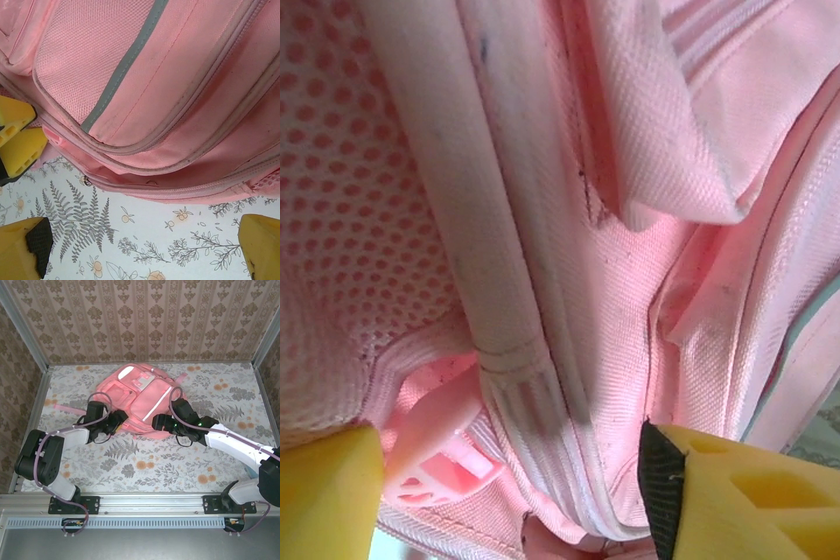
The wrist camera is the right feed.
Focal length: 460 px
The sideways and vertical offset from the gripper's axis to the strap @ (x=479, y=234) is 0.01 m to the left and 0.05 m up.
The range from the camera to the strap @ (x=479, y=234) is 0.07 m.
